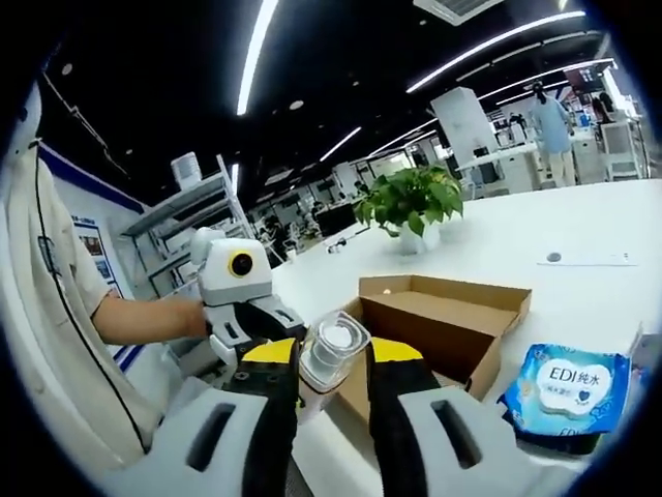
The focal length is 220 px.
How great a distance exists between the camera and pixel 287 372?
7.5 centimetres

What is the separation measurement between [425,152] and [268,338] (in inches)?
249.62

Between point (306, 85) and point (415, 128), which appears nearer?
point (306, 85)

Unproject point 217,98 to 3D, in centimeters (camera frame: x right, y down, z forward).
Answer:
(-138.8, -176.6, 193.9)

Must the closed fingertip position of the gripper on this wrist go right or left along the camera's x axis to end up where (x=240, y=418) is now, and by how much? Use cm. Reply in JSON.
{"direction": "left", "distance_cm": 3.8}

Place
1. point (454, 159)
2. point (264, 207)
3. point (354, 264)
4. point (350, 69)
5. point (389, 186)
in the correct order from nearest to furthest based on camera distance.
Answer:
point (389, 186) < point (354, 264) < point (350, 69) < point (454, 159) < point (264, 207)

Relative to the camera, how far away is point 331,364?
3.83 inches

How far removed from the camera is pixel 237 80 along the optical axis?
1.78 meters

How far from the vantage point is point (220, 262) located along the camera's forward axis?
0.610ft

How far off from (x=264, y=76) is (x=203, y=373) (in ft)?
10.04

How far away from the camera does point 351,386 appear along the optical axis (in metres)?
0.31

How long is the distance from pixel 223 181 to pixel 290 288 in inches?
69.51

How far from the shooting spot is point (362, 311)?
424 mm

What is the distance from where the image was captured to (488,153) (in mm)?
3794

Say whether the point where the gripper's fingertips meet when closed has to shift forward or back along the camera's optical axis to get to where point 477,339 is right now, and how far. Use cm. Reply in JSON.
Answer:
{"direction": "forward", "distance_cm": 6.8}

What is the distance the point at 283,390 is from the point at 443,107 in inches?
243.03

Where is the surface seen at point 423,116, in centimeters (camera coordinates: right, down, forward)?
(254.9, -357.5, 495.1)

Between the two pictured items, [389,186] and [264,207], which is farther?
[264,207]

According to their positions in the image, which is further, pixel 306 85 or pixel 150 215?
pixel 306 85

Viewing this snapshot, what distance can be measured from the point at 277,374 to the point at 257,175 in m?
5.88

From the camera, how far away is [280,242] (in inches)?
228.99

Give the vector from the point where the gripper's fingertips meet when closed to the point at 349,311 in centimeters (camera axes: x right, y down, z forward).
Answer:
(2.2, 7.5, 28.4)

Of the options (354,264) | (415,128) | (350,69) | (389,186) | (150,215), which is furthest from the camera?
(415,128)

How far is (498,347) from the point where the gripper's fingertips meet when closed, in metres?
0.18

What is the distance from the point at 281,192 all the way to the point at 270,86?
13.450ft

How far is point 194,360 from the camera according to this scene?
4.191 ft

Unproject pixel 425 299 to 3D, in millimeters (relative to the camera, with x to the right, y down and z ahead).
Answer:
(186, 110, 397)
